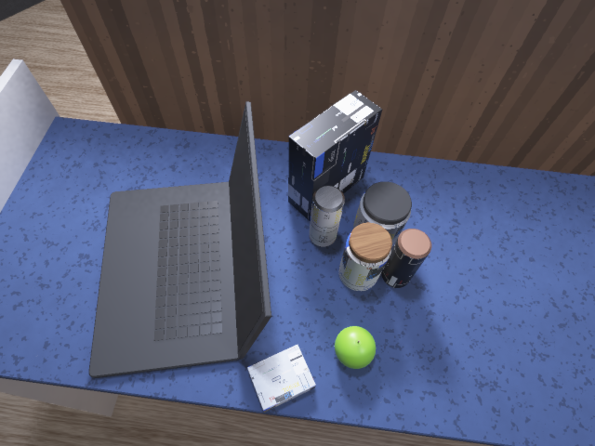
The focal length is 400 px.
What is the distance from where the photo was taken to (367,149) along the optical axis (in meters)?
0.761

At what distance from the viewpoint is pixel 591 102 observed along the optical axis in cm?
98.2

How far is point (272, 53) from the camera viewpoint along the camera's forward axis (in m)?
0.971

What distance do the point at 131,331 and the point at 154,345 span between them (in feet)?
0.157

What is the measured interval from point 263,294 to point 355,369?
0.267m

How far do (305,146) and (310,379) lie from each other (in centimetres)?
36.4

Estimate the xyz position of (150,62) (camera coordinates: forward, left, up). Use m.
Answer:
(1.040, 0.378, 0.412)

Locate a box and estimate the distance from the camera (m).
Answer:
[281, 377], 0.627 m

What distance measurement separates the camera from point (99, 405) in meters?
1.291

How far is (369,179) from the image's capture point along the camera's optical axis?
0.853 metres

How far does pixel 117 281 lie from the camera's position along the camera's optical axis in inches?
28.11

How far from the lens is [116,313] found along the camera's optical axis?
0.685 meters

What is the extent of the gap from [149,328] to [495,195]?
0.719 meters

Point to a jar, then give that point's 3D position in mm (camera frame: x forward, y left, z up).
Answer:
(364, 255), at (618, -103, -50)

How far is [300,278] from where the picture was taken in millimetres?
738

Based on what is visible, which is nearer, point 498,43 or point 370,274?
point 370,274

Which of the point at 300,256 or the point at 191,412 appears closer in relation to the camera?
the point at 300,256

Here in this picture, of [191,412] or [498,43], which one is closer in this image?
[498,43]

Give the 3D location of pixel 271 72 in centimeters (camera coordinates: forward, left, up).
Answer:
(101.9, 6.4, 38.0)

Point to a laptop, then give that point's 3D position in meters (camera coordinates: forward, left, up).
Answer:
(183, 273), at (0.724, 0.204, -0.091)
